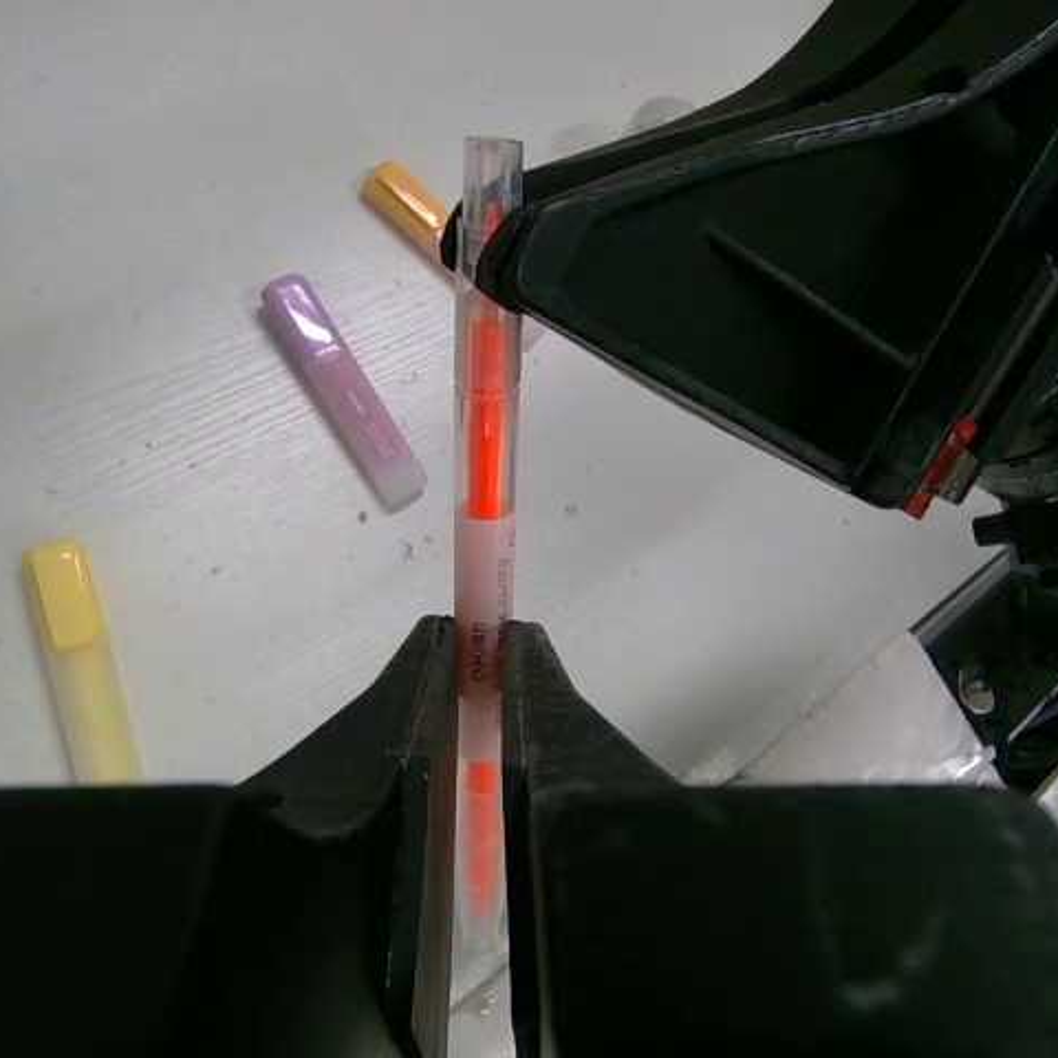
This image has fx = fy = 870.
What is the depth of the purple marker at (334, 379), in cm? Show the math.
Real size ≈ 11.9 cm
Opposite edges: (276, 283), (409, 501)
Size in the image = √((409 − 276)² + (501 − 283)²) = 255 px
Depth = focal length × real size ÷ size in the image = 870 × 11.9 ÷ 255 = 40.6 cm
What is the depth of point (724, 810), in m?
0.04
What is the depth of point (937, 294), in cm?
14.7
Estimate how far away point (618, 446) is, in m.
0.47
